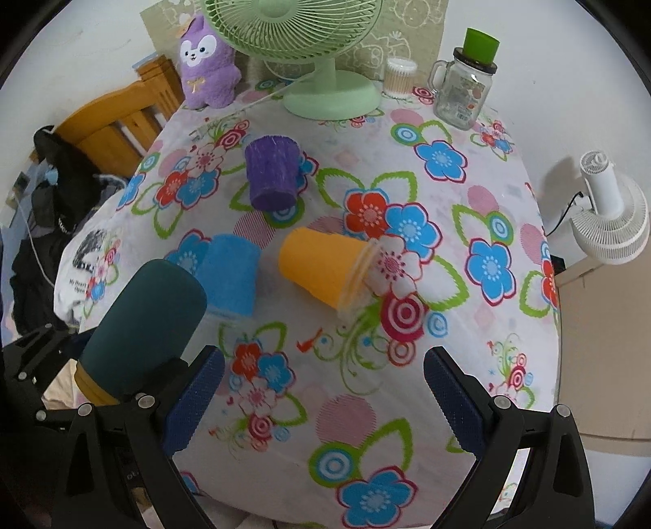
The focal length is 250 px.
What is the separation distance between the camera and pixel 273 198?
0.266 metres

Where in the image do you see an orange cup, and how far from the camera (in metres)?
(322, 269), 0.209 metres

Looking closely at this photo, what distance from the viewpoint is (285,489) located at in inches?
7.77

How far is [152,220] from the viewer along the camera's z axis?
0.313m

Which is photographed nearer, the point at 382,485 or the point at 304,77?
the point at 382,485

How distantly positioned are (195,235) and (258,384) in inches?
8.06

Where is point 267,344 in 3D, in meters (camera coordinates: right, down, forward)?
(-0.059, 0.069, 0.250)

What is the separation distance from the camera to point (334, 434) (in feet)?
0.713

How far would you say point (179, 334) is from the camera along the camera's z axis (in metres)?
0.140

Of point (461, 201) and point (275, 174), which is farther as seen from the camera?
point (461, 201)

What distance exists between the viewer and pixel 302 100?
1.149 feet

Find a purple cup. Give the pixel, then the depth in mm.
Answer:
[273, 175], 251 mm

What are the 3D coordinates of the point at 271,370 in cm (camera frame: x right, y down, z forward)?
(-5.3, 9.5, 24.2)

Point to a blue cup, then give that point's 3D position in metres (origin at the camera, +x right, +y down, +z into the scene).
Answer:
(232,277), at (-0.084, -0.001, 0.221)

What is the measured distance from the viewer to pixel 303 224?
0.956ft

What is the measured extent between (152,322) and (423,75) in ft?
1.931

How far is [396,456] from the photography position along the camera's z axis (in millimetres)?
205

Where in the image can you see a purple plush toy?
(208, 65)

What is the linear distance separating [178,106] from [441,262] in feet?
2.143

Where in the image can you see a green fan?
(326, 61)

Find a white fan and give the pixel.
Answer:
(610,220)

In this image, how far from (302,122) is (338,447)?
455 millimetres

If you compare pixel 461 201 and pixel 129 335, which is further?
pixel 461 201
